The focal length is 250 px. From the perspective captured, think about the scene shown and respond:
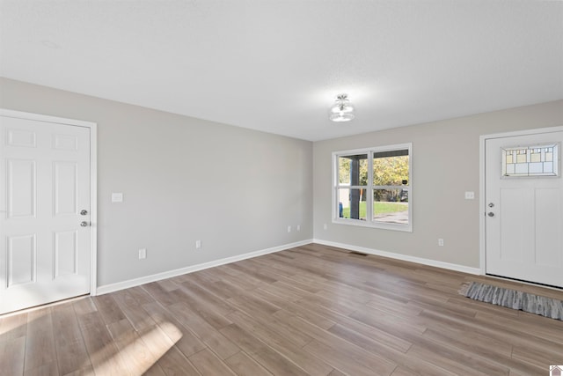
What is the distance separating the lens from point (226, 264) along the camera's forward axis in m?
4.45

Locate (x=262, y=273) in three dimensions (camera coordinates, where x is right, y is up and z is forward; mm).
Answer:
(-301, -1359, 3992)

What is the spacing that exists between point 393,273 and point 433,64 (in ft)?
9.80

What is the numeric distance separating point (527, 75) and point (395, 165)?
8.08ft

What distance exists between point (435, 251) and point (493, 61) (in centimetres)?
314

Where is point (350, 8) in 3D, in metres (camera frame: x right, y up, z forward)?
(0.45, 1.17, 1.64)

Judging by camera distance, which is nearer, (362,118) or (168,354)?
(168,354)

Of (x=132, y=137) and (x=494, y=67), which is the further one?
(x=132, y=137)

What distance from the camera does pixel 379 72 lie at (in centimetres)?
254

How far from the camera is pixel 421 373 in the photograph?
1.83 m

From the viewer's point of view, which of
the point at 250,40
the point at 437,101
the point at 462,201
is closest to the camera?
the point at 250,40

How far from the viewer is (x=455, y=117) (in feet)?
13.5

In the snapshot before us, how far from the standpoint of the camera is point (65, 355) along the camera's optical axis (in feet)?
6.68

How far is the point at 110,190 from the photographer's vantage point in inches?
131

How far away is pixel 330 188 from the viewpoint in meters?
5.95

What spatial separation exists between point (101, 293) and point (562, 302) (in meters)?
5.59

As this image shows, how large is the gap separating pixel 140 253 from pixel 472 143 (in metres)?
5.32

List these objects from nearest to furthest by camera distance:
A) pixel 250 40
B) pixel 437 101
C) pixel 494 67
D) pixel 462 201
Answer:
pixel 250 40 → pixel 494 67 → pixel 437 101 → pixel 462 201

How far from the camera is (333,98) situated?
3260 millimetres

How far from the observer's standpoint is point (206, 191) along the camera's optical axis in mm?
4293

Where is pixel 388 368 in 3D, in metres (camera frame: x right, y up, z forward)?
(0.80, -1.36, 1.89)

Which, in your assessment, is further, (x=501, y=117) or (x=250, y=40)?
(x=501, y=117)

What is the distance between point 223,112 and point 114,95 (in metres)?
1.41
